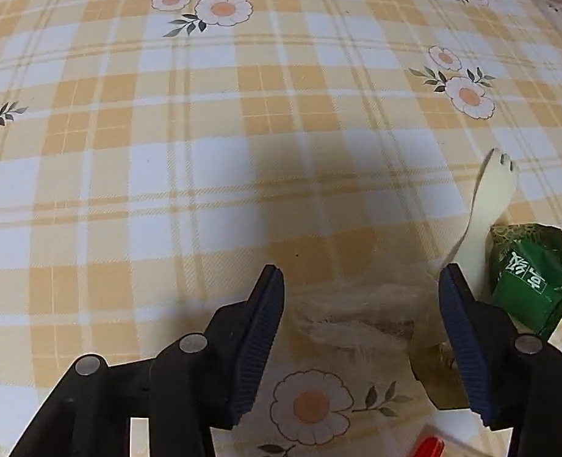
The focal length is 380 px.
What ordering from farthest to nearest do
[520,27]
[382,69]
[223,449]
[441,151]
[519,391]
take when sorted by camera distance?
[520,27], [382,69], [441,151], [223,449], [519,391]

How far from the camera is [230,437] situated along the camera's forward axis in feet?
0.402

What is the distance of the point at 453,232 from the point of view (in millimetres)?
170

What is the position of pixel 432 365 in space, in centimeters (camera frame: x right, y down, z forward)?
(5.5, 5.5, 13.1)

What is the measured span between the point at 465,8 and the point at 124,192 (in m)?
0.321

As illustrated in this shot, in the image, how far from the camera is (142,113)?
0.172 m

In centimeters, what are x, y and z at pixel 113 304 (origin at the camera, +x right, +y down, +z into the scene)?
(-6.7, 3.1, 13.6)

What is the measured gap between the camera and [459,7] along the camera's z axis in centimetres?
26.9

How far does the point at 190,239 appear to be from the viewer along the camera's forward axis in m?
0.152

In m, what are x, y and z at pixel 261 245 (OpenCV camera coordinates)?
(-0.008, 0.007, 0.155)

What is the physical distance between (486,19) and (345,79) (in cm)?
19.6

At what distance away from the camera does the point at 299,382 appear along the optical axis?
134 mm

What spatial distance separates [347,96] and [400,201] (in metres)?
0.068

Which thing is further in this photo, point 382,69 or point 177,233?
point 382,69

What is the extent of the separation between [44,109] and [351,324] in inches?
7.26

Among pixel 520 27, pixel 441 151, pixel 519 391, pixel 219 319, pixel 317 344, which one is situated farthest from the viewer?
pixel 520 27

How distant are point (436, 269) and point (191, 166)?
12.0 cm

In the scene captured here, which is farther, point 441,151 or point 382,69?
point 382,69

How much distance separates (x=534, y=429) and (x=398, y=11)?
0.944 ft

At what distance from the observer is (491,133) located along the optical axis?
203 mm

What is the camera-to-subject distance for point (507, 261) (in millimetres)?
132

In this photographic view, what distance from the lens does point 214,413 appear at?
0.068 metres

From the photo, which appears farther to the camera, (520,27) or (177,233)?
(520,27)
